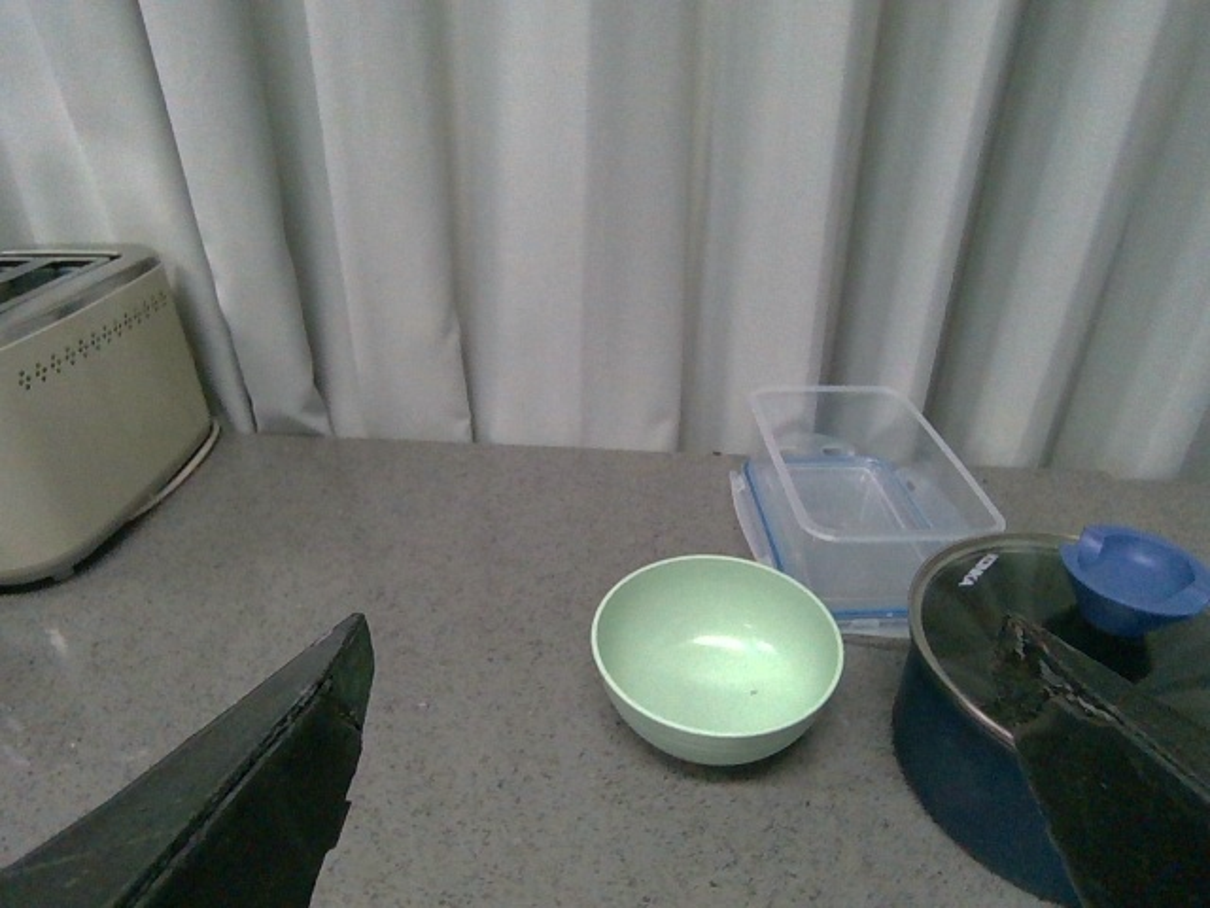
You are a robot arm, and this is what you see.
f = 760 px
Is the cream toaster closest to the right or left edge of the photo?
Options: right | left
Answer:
left
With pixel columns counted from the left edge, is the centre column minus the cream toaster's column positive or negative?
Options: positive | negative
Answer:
positive
